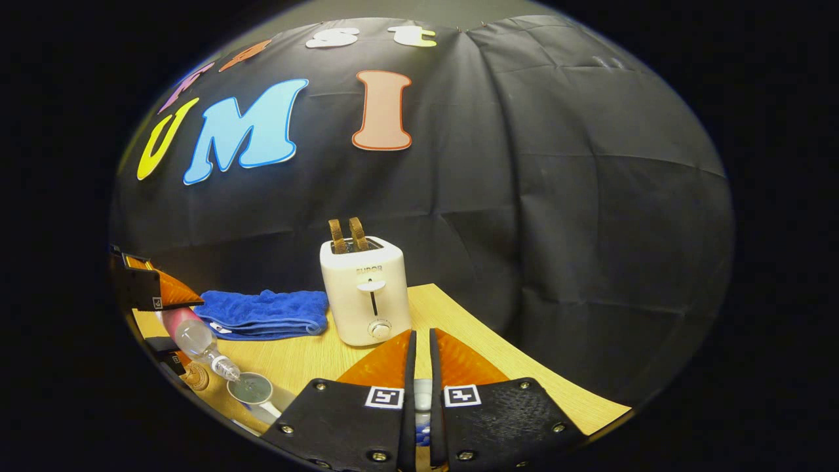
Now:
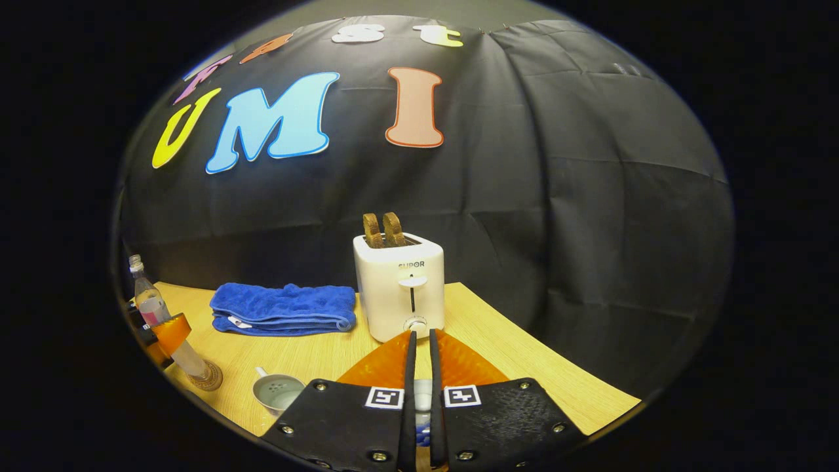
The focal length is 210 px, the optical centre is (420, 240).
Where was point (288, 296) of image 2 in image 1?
[264, 302]
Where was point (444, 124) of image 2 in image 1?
[412, 125]
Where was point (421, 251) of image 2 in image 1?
[382, 255]
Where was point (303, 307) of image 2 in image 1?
[277, 312]
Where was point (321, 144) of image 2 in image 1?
[288, 152]
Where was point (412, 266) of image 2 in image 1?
[370, 271]
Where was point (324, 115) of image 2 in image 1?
[292, 122]
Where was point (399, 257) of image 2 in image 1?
[358, 262]
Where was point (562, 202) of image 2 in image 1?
[533, 200]
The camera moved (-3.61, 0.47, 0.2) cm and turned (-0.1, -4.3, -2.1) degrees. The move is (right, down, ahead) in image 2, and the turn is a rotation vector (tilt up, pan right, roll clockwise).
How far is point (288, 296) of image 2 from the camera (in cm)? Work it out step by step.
In image 1: (264, 302)
Lens distortion: too large to triangulate
Estimated depth ≈ 37.1 cm
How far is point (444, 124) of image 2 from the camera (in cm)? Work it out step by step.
In image 1: (412, 125)
Lens distortion: too large to triangulate
Estimated depth ≈ 48.9 cm
